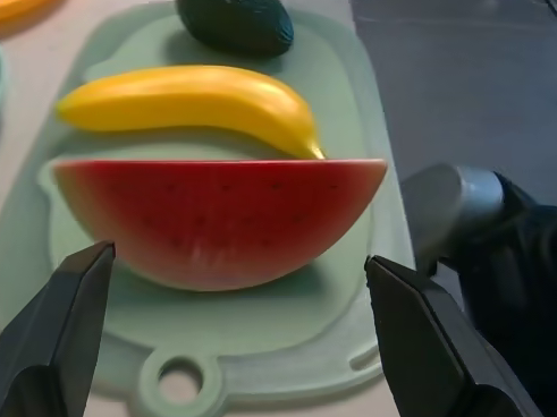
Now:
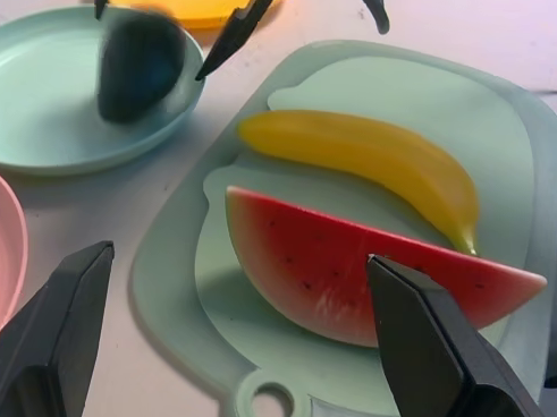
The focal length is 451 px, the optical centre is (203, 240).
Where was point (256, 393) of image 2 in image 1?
[161, 376]
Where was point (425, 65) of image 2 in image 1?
hidden
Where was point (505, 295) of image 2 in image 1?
[359, 186]
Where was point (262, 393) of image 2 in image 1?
[167, 373]
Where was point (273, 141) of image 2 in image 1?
[100, 113]
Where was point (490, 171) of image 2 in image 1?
[313, 91]
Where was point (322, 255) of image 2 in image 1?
[179, 204]
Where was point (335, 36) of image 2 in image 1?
[134, 2]
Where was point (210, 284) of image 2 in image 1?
hidden
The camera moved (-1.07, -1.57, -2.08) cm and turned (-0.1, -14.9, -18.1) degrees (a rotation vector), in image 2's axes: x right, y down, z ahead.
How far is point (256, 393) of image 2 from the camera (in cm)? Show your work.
In image 1: (161, 376)
Lens distortion: small
Corrected for the turn = (161, 376) rotated by (0.1, 14.9, 18.1) degrees = (237, 374)
Parallax in x = 237 - 256 = -19 px
Pixels from centre = 237 - 203 = 34 px
Depth = (focal length * move right - pixels from centre * move ahead) / parallax = (451 * (-1.07) - 34 * (-2.08)) / (-19) = (-482.57 - (-70.72)) / (-19) = -411.85 / (-19) = 21.7 cm
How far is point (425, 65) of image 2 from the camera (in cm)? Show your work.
In image 1: hidden, so can't triangulate
Estimated depth: about 35.9 cm
